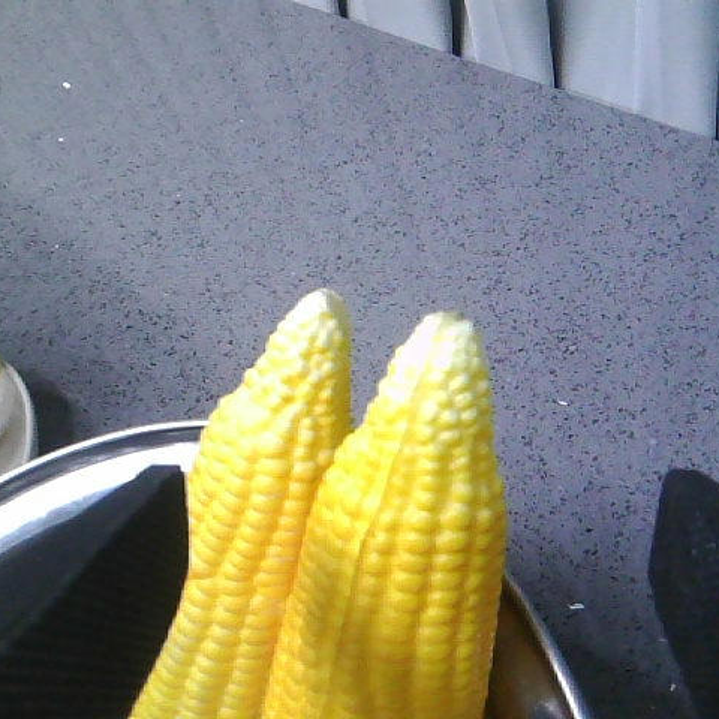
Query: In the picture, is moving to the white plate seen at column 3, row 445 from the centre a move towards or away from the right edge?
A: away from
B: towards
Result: A: away from
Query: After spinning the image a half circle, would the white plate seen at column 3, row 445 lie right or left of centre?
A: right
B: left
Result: A: right
